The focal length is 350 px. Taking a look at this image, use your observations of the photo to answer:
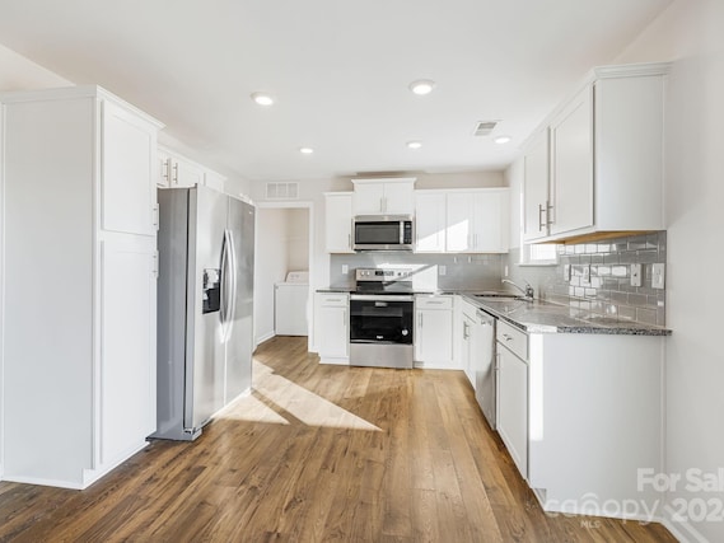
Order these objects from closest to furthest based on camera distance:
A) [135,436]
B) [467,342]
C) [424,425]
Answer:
[135,436] < [424,425] < [467,342]

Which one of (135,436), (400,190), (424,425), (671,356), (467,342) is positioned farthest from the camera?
(400,190)

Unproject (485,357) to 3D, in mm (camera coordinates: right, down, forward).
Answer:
(983, 691, 2816)

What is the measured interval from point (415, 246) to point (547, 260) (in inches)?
66.6

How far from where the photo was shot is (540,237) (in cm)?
252

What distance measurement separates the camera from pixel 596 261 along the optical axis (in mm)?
2374

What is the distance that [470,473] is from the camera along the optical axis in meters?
2.12

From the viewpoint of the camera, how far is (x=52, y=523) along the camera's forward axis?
1688 mm

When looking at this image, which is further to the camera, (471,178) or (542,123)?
(471,178)

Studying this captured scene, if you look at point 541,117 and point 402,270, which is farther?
point 402,270

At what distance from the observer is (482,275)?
4.73 metres

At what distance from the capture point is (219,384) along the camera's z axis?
283 centimetres

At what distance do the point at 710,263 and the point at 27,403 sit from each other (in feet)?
11.4

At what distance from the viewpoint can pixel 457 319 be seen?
4221 millimetres

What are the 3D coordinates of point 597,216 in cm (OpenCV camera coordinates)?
(118, -27, 177)

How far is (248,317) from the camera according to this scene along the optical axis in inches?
129

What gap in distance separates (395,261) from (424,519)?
136 inches

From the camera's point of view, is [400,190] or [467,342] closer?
[467,342]

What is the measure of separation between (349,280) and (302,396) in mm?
1972

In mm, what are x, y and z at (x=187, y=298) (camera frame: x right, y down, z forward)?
(-1247, 193, 2523)

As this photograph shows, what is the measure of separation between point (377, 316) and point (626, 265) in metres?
2.74

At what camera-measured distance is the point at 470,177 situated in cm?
478

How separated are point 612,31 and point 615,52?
0.24 m
